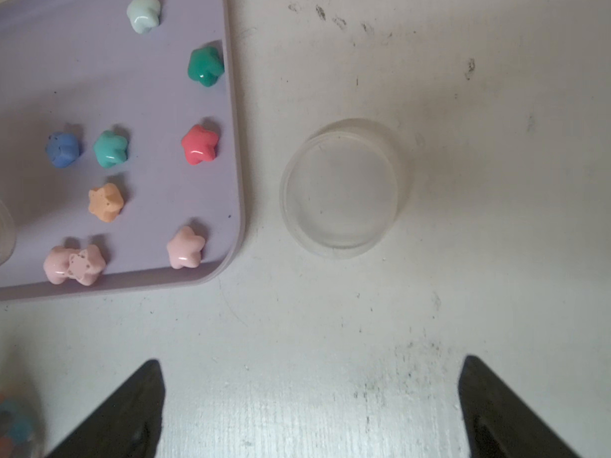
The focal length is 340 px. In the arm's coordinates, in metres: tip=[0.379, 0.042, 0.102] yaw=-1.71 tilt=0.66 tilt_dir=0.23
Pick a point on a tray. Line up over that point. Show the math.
Tray: pixel (24, 77)
Going straight down, the gripper lands at: (351, 314)
Gap right in the image ≈ -0.269 m
Gap up in the image ≈ 0.159 m
Image right, in the arm's axes = (cos(yaw), sin(yaw)) = (cos(-1.71), sin(-1.71)) = (-0.139, -0.990)
Image up, in the arm's axes = (-sin(yaw), cos(yaw)) = (0.990, -0.139)
Move = gap right × image right + gap up × image up = -0.269 × (-0.139, -0.990) + 0.159 × (0.990, -0.139) = (0.195, 0.244) m
New position = tip + move = (0.379, 0.042) + (0.195, 0.244) = (0.574, 0.286) m
Length of the move = √(0.195² + 0.244²) = 0.312 m
Lined up before the move (within 0.02 m)? 0.312 ≥ 0.02, so no
